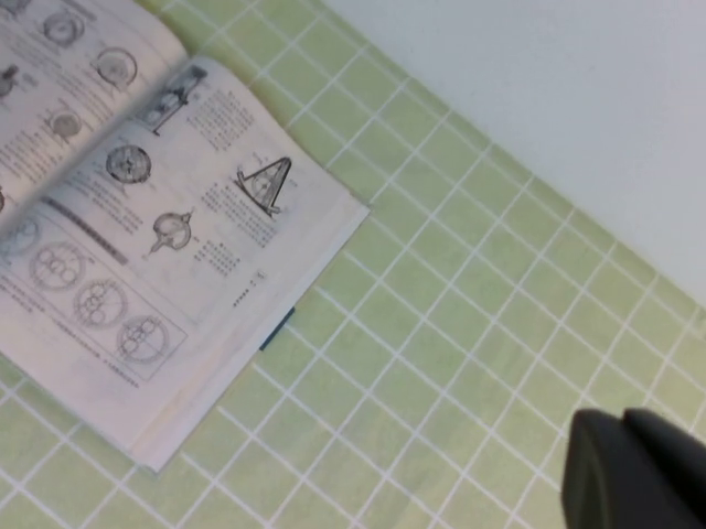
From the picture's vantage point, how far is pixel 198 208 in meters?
0.51

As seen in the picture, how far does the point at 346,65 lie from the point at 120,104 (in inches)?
7.99

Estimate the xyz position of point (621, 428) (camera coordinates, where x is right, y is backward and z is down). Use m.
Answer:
(0.043, -0.106, 0.023)

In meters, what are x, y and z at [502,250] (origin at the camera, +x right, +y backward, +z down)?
(0.133, -0.586, -0.025)

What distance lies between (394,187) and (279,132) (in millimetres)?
109

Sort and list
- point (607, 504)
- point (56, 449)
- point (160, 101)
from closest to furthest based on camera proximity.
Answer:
point (607, 504)
point (56, 449)
point (160, 101)

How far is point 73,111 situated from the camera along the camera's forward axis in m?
0.50

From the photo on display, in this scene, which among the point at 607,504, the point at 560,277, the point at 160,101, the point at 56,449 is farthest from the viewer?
the point at 560,277

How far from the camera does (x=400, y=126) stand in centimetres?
60.0

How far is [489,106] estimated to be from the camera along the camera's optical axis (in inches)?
23.31

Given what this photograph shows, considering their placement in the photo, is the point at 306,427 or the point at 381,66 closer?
the point at 306,427

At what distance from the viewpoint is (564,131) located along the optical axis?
1.846ft

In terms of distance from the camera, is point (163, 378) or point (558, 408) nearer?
point (163, 378)

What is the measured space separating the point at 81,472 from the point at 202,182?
0.22 meters

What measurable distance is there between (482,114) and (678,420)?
31.5cm

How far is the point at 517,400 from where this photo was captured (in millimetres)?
544

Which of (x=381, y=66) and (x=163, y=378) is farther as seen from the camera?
(x=381, y=66)

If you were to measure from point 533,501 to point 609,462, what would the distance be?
46.0 centimetres

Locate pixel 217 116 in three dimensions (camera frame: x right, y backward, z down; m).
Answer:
(-0.103, -0.522, -0.127)

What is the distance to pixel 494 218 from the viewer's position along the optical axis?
594 mm

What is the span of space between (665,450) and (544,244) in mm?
519

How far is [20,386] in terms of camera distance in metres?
0.46

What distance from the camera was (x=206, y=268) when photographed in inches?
19.68
